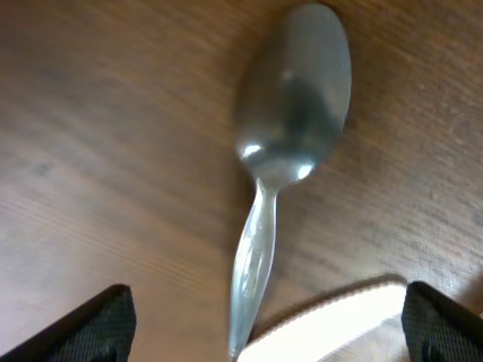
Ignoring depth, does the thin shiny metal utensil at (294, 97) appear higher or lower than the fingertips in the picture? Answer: higher
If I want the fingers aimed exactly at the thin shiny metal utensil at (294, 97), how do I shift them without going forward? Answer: right by 0.7 centimetres / up by 4.8 centimetres
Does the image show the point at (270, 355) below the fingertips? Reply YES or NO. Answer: YES
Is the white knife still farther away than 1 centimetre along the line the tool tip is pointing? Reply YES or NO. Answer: YES
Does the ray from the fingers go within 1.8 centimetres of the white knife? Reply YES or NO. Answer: NO
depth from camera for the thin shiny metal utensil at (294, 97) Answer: 9.3 centimetres
